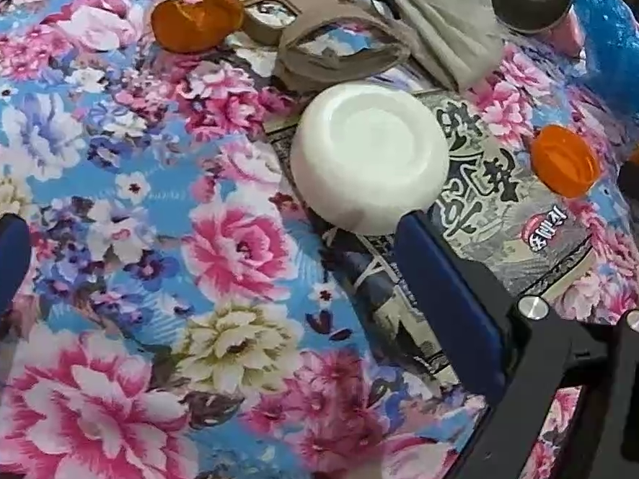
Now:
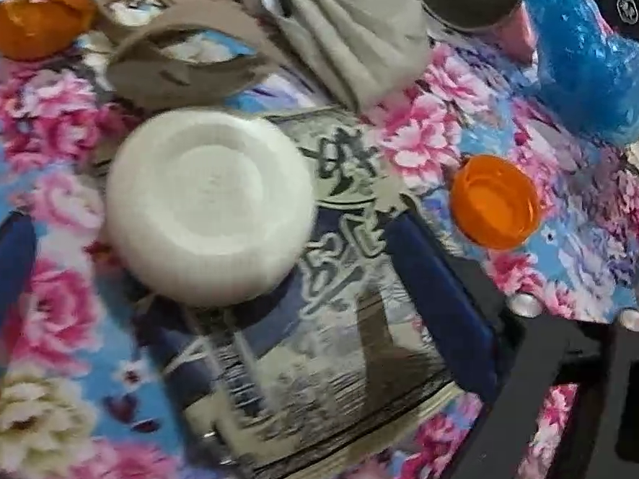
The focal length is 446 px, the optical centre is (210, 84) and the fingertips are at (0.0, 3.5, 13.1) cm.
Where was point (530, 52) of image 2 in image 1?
[578, 50]
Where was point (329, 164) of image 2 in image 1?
[447, 128]
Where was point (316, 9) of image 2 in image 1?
[418, 13]
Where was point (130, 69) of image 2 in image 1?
[290, 57]
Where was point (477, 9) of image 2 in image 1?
[533, 14]
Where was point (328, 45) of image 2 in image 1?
[431, 41]
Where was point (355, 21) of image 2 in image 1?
[448, 22]
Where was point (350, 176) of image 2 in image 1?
[463, 135]
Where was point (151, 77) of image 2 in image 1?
[304, 64]
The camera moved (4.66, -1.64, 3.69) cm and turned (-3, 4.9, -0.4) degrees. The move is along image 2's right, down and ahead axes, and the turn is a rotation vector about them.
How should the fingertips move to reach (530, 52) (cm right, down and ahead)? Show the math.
Match in image 1: (578, 50)
Lens distortion: too large to triangulate
Estimated depth ≈ 21.5 cm
Right of the camera ≈ 19.1 cm
Down from the camera ≈ -1.9 cm
From the fingertips = (right, down, depth) − fingertips = (19.1, -1.9, 21.5) − (0.0, 3.5, 13.1) = (19.1, -5.4, 8.4) cm
Would the fingertips close on that exact spot? no
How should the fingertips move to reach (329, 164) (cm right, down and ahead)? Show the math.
Match in image 1: (447, 128)
Lens distortion: too large to triangulate
Estimated depth ≈ 14.3 cm
Right of the camera ≈ 4.0 cm
Down from the camera ≈ 2.7 cm
From the fingertips = (right, down, depth) − fingertips = (4.0, 2.7, 14.3) − (0.0, 3.5, 13.1) = (4.0, -0.8, 1.2) cm
Would the fingertips close on that exact spot? maybe
